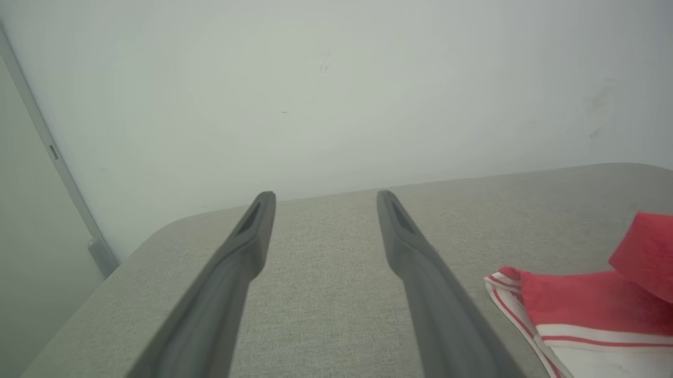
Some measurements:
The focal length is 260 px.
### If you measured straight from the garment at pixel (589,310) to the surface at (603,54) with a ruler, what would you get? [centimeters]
75.3 cm

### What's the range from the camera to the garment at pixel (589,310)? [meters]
0.228 m

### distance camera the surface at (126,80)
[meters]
0.593 m

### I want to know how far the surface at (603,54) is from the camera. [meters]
0.628 m

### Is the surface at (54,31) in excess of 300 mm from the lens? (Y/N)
Y

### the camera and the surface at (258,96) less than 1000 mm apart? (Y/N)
Y

